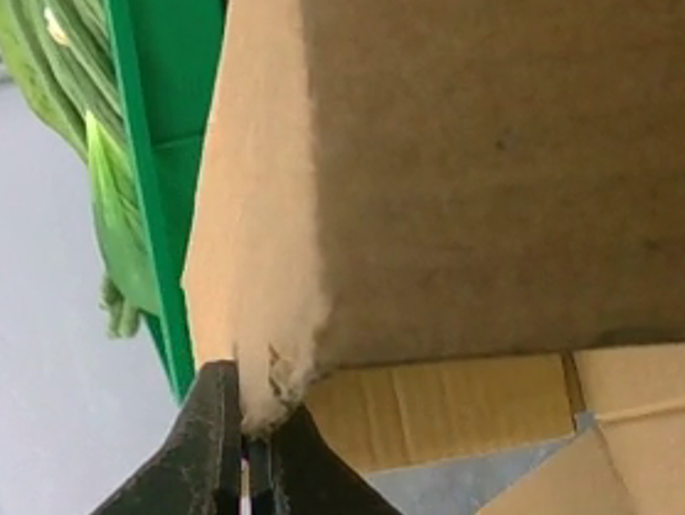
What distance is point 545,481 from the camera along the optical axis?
25.9cm

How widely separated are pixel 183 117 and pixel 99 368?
383 mm

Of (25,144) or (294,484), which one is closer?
(294,484)

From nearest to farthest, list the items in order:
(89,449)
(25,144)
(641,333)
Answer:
1. (641,333)
2. (89,449)
3. (25,144)

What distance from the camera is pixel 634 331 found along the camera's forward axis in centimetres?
7.9

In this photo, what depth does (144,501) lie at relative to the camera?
93 mm

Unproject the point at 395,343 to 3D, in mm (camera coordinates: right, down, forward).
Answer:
(4, 7, 77)

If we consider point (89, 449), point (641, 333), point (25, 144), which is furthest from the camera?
point (25, 144)

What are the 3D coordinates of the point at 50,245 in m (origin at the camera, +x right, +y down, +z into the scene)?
(-0.264, -0.011, 0.851)

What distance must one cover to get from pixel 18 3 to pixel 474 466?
0.39m

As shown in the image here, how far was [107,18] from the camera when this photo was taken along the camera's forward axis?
0.46 metres

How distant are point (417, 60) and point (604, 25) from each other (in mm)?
17

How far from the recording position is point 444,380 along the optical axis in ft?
0.75

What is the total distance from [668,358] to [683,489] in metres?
0.03

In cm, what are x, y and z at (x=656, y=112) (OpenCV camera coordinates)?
(2.7, -1.2, 8.5)

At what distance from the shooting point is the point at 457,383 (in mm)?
231

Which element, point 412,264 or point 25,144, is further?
point 25,144

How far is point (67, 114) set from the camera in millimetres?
581

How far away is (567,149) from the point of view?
83 mm

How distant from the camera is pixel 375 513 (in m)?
0.09

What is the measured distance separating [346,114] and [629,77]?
25 mm

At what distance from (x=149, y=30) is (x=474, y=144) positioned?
1.365ft
